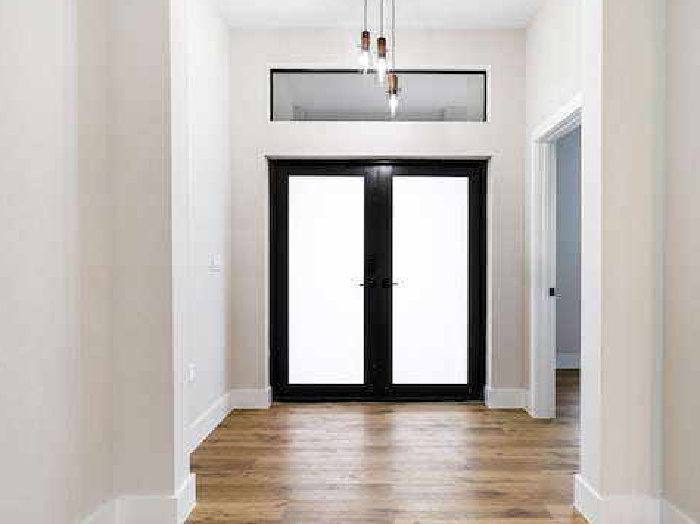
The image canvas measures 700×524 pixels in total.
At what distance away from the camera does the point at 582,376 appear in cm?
241

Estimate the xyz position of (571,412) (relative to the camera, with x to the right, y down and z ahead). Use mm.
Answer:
(1800, 1230, 4136)

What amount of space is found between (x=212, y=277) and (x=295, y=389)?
1311 mm

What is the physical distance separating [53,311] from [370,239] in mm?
2909

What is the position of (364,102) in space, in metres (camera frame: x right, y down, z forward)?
(0.13, -1.33, 4.38)

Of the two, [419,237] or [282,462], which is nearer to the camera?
[282,462]

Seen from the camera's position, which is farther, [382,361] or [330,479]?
[382,361]

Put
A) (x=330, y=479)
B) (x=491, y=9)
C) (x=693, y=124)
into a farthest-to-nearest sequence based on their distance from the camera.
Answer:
(x=491, y=9)
(x=330, y=479)
(x=693, y=124)

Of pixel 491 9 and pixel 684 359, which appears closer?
pixel 684 359

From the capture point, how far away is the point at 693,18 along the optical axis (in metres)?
2.03

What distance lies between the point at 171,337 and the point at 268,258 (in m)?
2.19

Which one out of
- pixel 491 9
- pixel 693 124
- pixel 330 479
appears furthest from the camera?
pixel 491 9

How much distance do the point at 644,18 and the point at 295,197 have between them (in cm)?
292

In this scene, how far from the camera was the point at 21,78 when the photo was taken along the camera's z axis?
1.75 m

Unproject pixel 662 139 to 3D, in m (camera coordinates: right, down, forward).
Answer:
(1.36, -0.53, 2.22)

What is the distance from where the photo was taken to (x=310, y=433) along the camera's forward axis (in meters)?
3.62

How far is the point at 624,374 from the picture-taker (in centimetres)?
221

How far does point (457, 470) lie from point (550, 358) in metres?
1.51

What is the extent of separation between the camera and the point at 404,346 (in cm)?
450

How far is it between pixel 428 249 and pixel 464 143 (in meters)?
0.93

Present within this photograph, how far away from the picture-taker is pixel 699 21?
199 centimetres

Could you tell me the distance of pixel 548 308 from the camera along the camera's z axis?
13.0 feet

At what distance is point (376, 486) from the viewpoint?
2.69 metres
